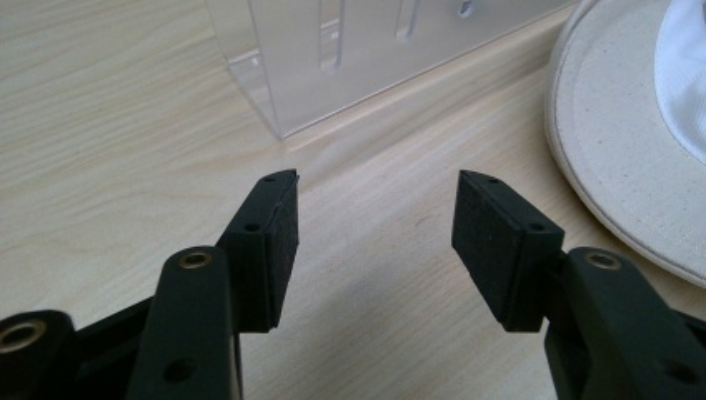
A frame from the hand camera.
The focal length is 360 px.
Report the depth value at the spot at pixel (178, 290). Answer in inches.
The camera is 2.4 inches from the spot at pixel (178, 290).
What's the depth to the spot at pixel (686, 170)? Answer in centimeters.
Depth: 14.7 centimeters.
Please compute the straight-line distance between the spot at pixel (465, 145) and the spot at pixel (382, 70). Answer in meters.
0.053 meters or so.
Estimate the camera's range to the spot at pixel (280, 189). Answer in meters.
That's 0.092 meters.
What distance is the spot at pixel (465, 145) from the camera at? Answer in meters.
Its depth is about 0.170 meters.
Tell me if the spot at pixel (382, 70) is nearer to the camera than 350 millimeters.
Yes.
